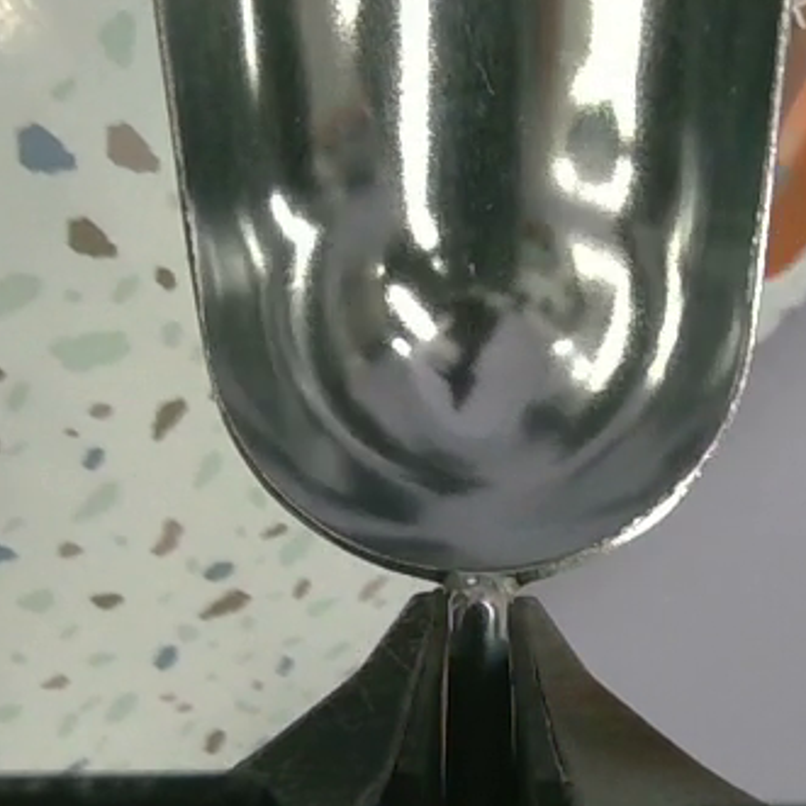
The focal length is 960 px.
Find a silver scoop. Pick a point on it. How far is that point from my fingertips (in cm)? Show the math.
Where the fingertips would meet: at (478, 608), depth ≈ 14.9 cm
Silver scoop: at (476, 118), depth ≈ 10.7 cm
Forward = object depth - fingertip depth = 10.7 - 14.9 = -4.2 cm
Right of the fingertips ≈ 0.0 cm
Down from the fingertips ≈ -6.0 cm
Total distance = sqrt(forward^2 + right^2 + down^2) = sqrt((-4.2)^2 + 0.0^2 + (-6.0)^2) = 7.3 cm
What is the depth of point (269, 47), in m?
0.10
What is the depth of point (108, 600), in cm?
40.1
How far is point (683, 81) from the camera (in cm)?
10.6
